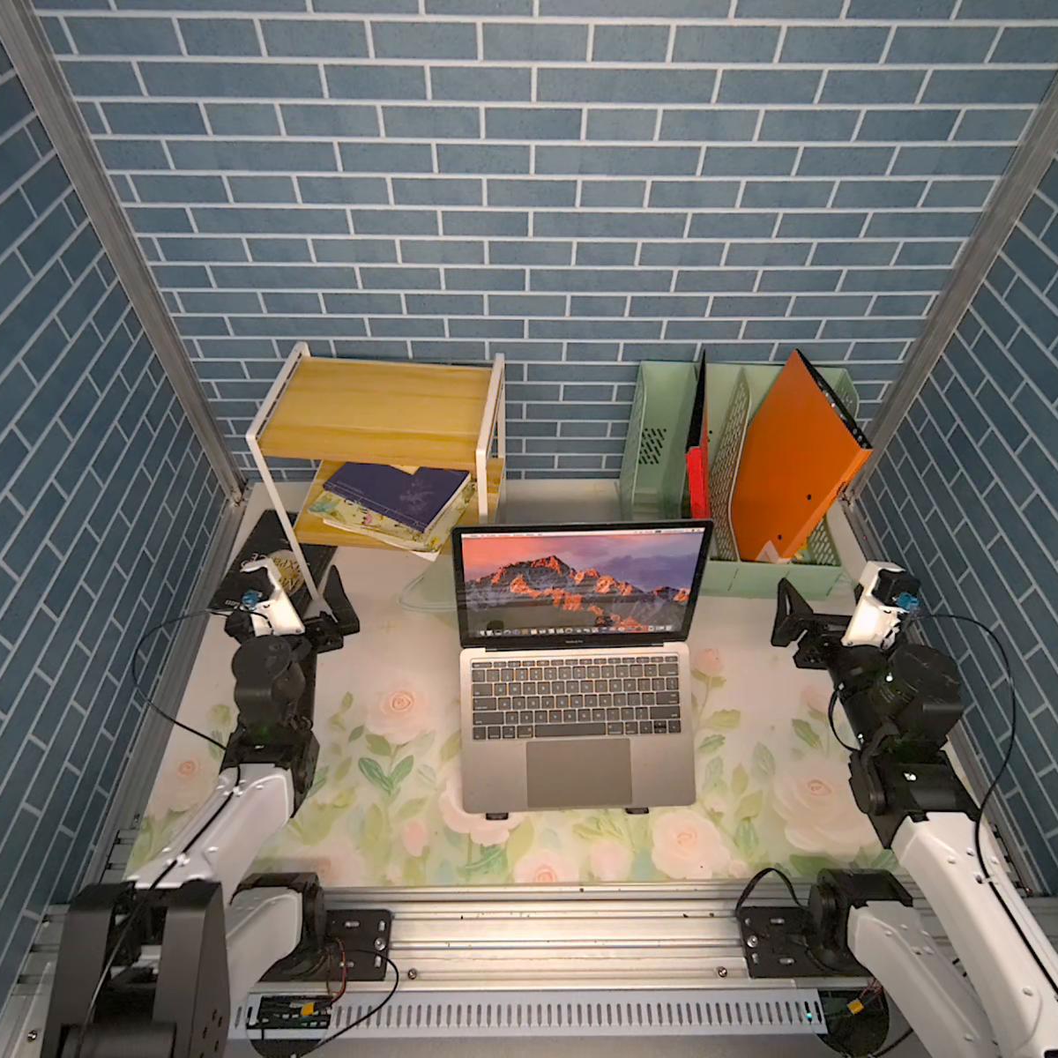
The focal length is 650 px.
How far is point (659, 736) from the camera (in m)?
0.852
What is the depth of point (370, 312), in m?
0.997
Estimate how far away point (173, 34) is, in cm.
73.3
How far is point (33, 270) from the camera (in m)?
0.751
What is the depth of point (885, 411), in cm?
112.5
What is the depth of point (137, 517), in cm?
95.9
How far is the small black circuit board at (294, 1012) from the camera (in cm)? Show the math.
Physical span ≈ 8.4 cm
Edges: (257, 1012), (331, 1012)
Apparent span = 331 − 257 = 74 px
Distance = focal length × physical span ÷ apparent span = 650 × 8.4 ÷ 74 = 73.8 cm
